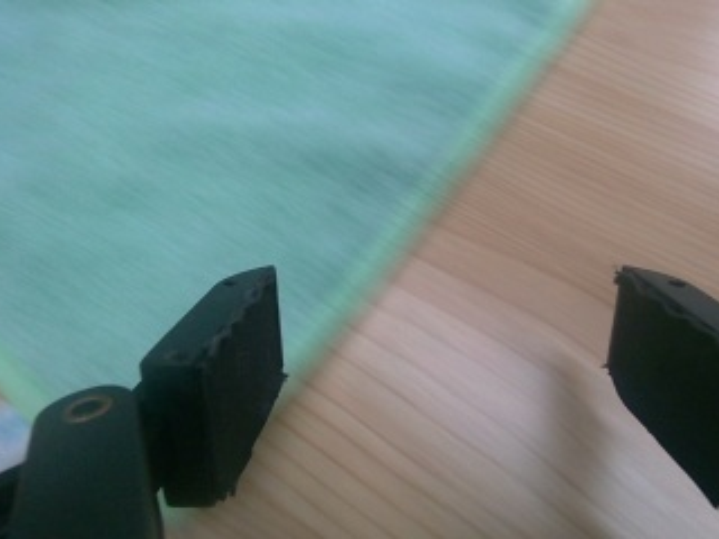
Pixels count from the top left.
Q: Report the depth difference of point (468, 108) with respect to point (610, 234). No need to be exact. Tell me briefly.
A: Around 3cm deeper.
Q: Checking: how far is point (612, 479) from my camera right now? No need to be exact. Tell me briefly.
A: It's about 10cm away.
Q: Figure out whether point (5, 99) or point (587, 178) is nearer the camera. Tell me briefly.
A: Point (587, 178).
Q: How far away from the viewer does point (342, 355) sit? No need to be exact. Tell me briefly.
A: It's about 13cm away.
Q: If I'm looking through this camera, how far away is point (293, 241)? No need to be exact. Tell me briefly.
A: The depth is 15cm.
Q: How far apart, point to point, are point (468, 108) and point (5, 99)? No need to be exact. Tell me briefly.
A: Straight line: 17cm.
